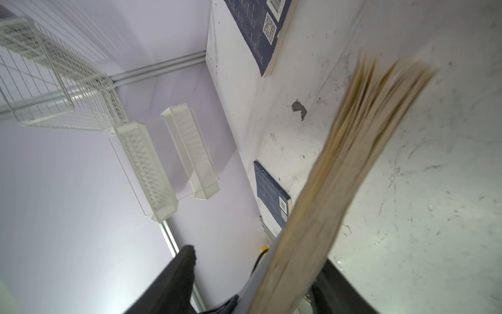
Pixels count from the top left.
1. From the fingertips, how far forward (along the gripper axis) is the navy book at (276, 198)? Roughly is fine.
about 293 mm
2. what sideways move puts the gripper in line with the navy book at (276, 198)? Roughly is fine.
76 mm right
